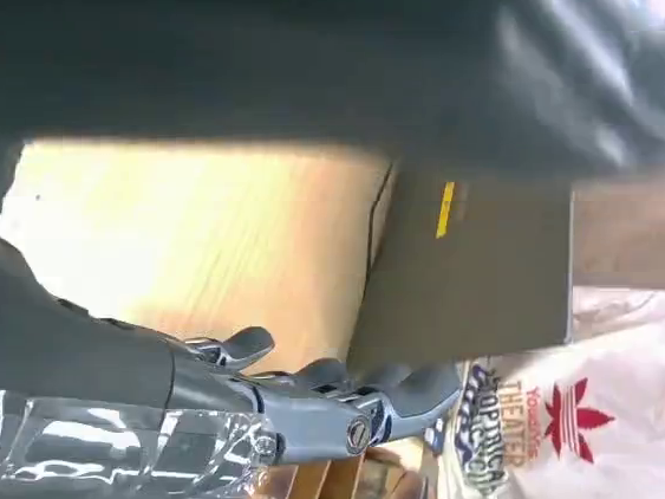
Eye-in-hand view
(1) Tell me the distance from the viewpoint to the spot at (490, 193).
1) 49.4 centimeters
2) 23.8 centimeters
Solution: 1)
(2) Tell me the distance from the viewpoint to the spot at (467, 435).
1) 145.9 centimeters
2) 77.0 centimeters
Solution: 2)
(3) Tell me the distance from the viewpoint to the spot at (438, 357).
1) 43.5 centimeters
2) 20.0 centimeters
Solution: 1)
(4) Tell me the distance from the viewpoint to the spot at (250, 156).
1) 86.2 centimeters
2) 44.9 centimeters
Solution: 2)
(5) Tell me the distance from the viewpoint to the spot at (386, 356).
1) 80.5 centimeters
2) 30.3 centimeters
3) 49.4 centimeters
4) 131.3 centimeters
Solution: 3)
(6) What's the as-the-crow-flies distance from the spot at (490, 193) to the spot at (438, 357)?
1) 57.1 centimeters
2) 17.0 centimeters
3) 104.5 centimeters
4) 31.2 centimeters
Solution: 2)
